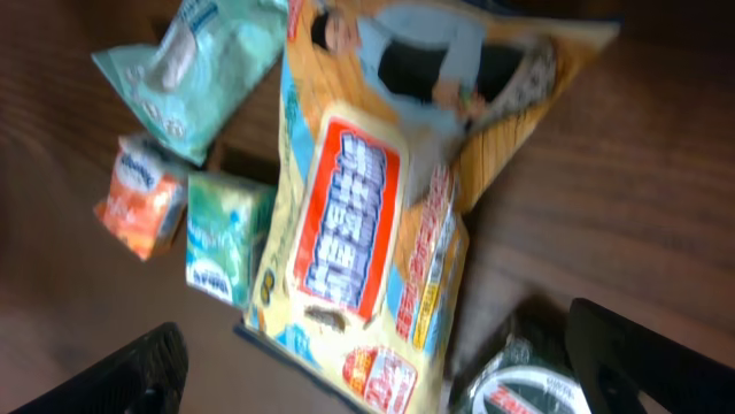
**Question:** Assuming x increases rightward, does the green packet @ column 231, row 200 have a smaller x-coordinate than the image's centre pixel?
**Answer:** yes

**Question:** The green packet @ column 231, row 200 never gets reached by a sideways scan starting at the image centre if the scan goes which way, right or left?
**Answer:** right

